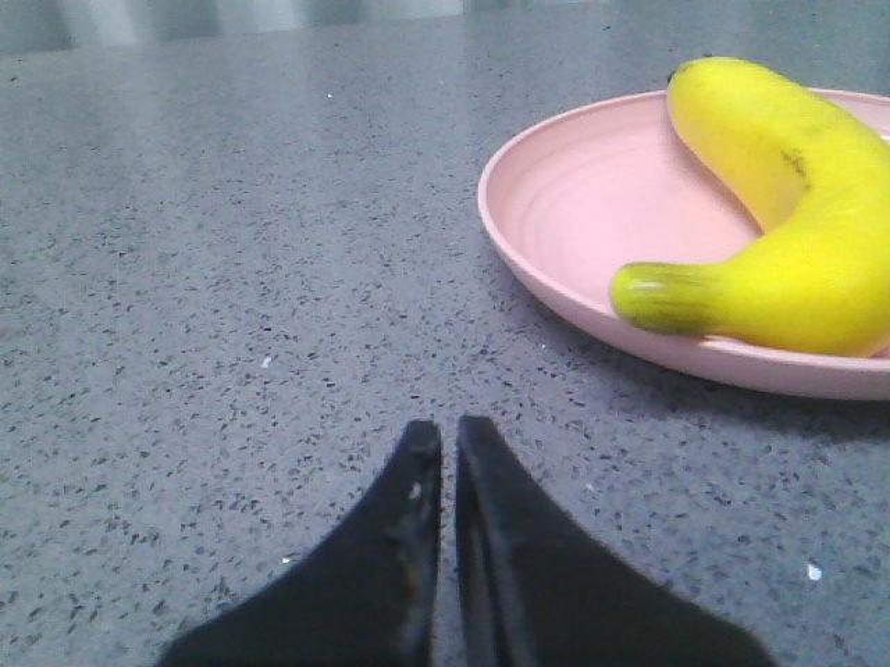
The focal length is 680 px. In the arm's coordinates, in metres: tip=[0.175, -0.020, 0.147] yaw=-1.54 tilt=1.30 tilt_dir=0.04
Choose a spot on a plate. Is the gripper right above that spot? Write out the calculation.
Plate: pixel (584, 209)
Going straight down, the gripper lands at: (445, 635)
Gap right in the picture: about 0.060 m
Gap up in the picture: about 0.180 m
Picture right, in the arm's axes = (cos(yaw), sin(yaw)) = (cos(-1.54), sin(-1.54)) = (0.031, -1.000)
Picture up, in the arm's axes = (-sin(yaw), cos(yaw)) = (1.000, 0.031)
Move = gap right * picture right + gap up * picture up = 0.060 * (0.031, -1.000) + 0.180 * (1.000, 0.031) = (0.182, -0.054) m
New position = tip + move = (0.175, -0.020) + (0.182, -0.054) = (0.357, -0.074) m
Length of the move = sqrt(0.182^2 + (-0.054)^2) = 0.190 m
Lined up (within 0.02 m)? 0.190 >= 0.02, so no
